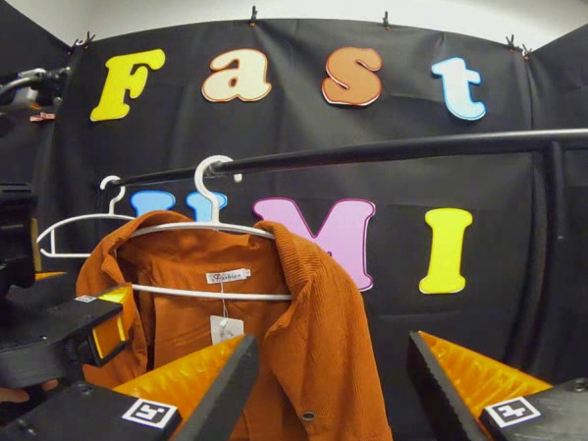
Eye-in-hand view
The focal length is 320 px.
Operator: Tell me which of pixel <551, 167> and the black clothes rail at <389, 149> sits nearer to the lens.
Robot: pixel <551, 167>
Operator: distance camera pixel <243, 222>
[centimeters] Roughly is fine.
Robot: 87 centimeters
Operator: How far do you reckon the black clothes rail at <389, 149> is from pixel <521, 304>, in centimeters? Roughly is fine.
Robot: 101 centimeters
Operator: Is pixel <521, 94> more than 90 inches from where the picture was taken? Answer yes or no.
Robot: no
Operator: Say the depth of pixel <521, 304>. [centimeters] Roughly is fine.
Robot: 85 centimeters
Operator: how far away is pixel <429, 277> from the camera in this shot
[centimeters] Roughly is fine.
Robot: 85 centimeters
